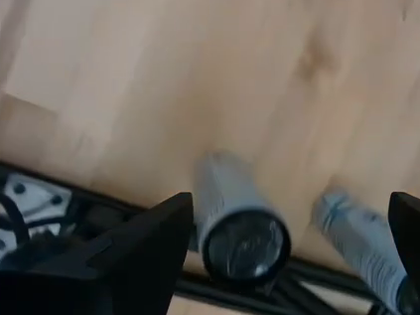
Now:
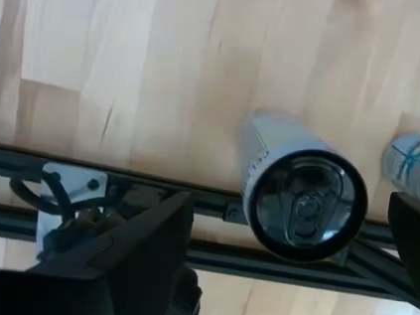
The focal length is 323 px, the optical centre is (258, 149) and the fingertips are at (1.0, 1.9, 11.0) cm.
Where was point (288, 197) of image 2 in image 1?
[234, 239]
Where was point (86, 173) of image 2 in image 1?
[51, 188]
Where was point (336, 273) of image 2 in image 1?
[262, 301]
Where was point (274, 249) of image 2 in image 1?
[216, 278]
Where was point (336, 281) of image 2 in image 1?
[261, 308]
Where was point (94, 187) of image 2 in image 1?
[57, 203]
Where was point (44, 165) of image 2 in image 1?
[9, 175]
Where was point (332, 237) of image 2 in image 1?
[262, 272]
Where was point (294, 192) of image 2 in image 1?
[239, 235]
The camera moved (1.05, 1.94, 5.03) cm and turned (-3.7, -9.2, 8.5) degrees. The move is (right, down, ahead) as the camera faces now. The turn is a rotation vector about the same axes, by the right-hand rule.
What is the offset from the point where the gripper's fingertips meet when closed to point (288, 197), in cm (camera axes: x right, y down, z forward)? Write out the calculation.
Same point in image 1: (234, 239)
Lens distortion: small
With the camera's turn undone = (234, 239) rotated by (3.7, 9.2, -8.5) degrees = (298, 216)
Disparity in y = 216 - 197 = 19 px
Pixels from centre = 216 - 149 = 67 px
Depth = (focal length * move down - pixels from centre * move ahead) / disparity = (323 * 1.94 - 67 * 5.03) / 19 = (626.62 - 337.01) / 19 = 289.61 / 19 = 15.2 cm
Right of the camera = (x - centre x) * depth / focal length = (288 - 258) * 15.2 / 323 = 1.4 cm
Down from the camera = (y - centre y) * depth / focal length = (197 - 149) * 15.2 / 323 = 2.3 cm
From the fingertips = (right, down, depth) - fingertips = (1.4, 2.3, 15.2) - (1.0, 1.9, 11.0) = (0.4, 0.4, 4.2) cm
Is that point where the fingertips would close? no
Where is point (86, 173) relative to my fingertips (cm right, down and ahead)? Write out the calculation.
Same point in image 1: (51, 188)
Lens distortion: small
With the camera's turn undone = (51, 188) rotated by (3.7, 9.2, -8.5) degrees = (125, 189)
Disparity in x = 125 - 86 = 39 px
Pixels from centre = 125 - 258 = -133 px
Depth = (focal length * move right - pixels from centre * move ahead) / disparity = (323 * 1.05 - (-133) * 5.03) / 39 = (339.15 - (-668.99)) / 39 = 1008.14 / 39 = 25.8 cm
Right of the camera = (x - centre x) * depth / focal length = (86 - 258) * 25.8 / 323 = -13.7 cm
Down from the camera = (y - centre y) * depth / focal length = (173 - 149) * 25.8 / 323 = 1.9 cm
From the fingertips = (right, down, depth) - fingertips = (-13.7, 1.9, 25.8) - (1.0, 1.9, 11.0) = (-14.7, 0.0, 14.8) cm
Is that point where the fingertips would close? no
